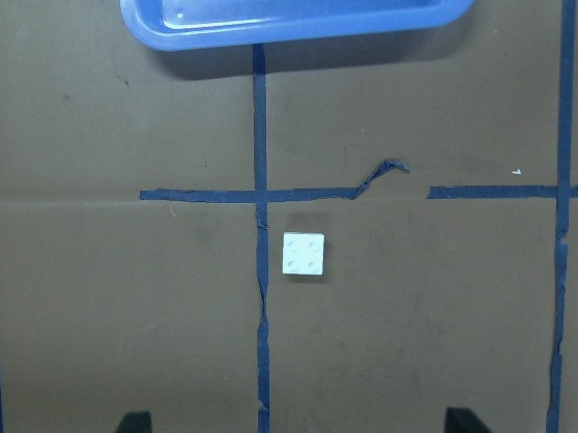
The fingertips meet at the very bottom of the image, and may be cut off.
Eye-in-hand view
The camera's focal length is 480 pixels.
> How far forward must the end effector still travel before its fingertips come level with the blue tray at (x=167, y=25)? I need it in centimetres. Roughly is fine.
25 centimetres from the fingertips.
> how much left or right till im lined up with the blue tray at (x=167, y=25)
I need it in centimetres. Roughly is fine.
Roughly 9 centimetres to the left.
